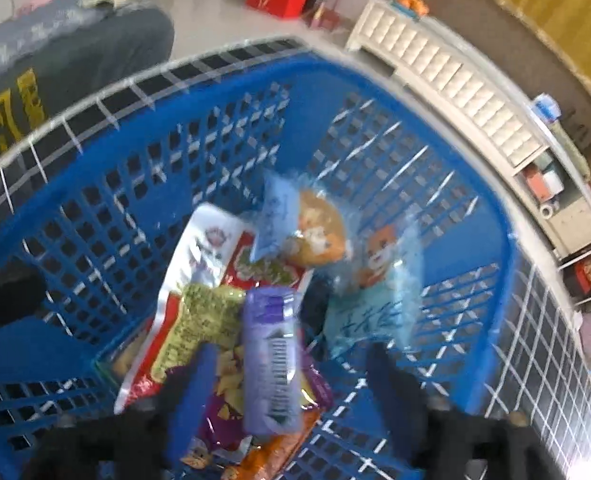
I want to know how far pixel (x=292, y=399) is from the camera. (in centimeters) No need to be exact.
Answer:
13
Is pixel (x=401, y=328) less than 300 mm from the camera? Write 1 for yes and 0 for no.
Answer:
1
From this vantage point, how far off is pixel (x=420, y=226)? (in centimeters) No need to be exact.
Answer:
20
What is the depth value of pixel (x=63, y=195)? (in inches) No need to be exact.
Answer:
3
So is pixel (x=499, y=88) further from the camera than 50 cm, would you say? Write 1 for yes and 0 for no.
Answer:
1
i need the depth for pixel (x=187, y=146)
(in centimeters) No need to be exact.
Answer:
13
